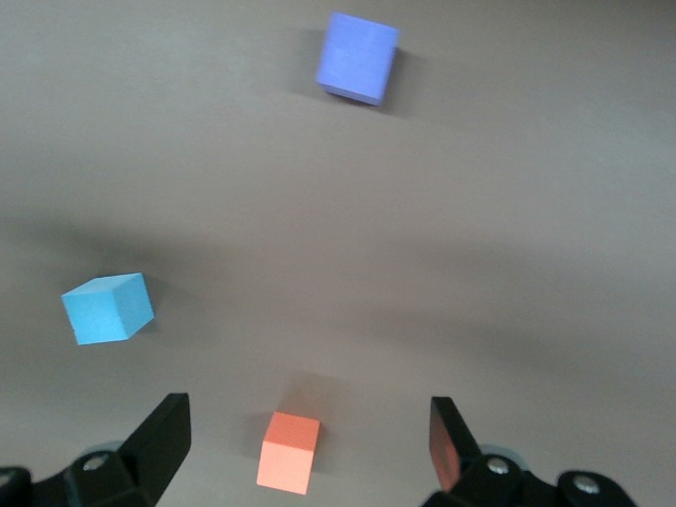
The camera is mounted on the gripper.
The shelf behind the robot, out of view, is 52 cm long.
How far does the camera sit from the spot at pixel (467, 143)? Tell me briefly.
Looks like 42.5 cm.
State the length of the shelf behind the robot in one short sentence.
The shelf behind the robot is 52 cm long.
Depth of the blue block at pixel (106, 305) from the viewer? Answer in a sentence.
I'd estimate 43.6 cm.
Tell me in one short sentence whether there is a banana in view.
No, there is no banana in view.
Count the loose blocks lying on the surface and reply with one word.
Three
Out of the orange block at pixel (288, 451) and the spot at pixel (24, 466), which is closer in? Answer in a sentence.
I'd say the orange block at pixel (288, 451).
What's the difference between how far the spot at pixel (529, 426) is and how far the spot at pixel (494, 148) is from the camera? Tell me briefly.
7.9 cm behind.
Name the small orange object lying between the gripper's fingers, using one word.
Block
